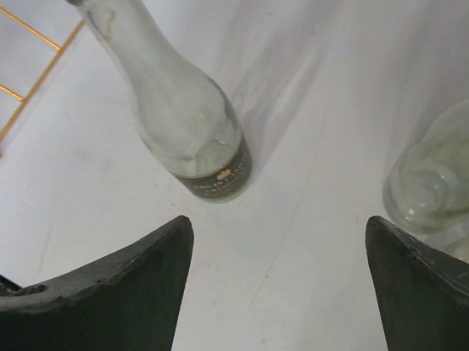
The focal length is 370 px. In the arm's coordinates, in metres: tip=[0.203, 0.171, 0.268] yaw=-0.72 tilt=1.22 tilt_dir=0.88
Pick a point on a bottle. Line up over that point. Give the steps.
Bottle: at (187, 119)
Spot straight below the gripper: (301, 274)
Gap right in the picture ≈ -0.075 m
Gap up in the picture ≈ 0.096 m
Picture right, in the arm's axes = (cos(yaw), sin(yaw)) = (cos(-0.72), sin(-0.72)) = (0.752, -0.659)
Picture up, in the arm's axes = (-sin(yaw), cos(yaw)) = (0.659, 0.752)
Move = gap right × picture right + gap up × picture up = -0.075 × (0.752, -0.659) + 0.096 × (0.659, 0.752) = (0.007, 0.122) m
New position = tip + move = (0.203, 0.171) + (0.007, 0.122) = (0.210, 0.293) m
Length of the move = √(0.007² + 0.122²) = 0.122 m
Lined up before moving (within 0.02 m)? 0.122 ≥ 0.02, so no
